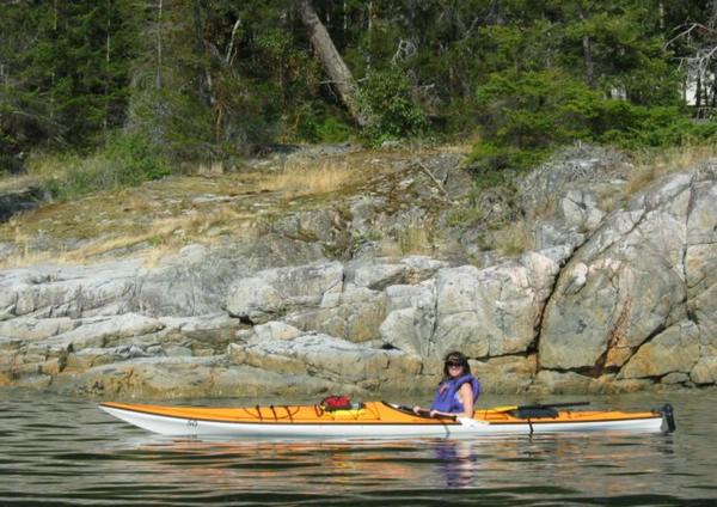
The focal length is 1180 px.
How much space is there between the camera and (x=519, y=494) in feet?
29.3

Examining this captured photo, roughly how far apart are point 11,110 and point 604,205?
18.7 metres

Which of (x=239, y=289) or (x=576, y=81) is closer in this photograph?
(x=239, y=289)

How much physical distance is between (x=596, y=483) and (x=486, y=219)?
1269 centimetres

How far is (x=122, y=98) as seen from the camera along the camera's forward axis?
35.7m

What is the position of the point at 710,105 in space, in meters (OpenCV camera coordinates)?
(8.74, -3.66, 29.31)

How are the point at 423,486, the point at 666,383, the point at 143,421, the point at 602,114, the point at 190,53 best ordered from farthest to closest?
the point at 190,53, the point at 602,114, the point at 666,383, the point at 143,421, the point at 423,486

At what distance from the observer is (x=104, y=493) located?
9.09m

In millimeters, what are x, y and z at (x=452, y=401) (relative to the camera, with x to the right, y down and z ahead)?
(1054, 1658, 13258)

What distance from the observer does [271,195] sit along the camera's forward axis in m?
25.8

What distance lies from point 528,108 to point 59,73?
678 inches

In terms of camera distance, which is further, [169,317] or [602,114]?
[602,114]

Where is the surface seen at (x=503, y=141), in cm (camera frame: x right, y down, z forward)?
(303, -233, 2464)

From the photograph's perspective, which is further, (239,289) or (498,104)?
(498,104)

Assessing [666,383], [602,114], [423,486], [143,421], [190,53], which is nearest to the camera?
[423,486]

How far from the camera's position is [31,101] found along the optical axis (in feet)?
108

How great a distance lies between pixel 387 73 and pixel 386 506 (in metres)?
23.5

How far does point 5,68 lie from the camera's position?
111 feet

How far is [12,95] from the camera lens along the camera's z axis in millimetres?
32625

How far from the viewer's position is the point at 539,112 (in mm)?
23781

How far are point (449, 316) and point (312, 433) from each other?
19.6ft

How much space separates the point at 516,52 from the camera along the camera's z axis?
82.7 ft

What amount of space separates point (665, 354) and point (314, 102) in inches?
714
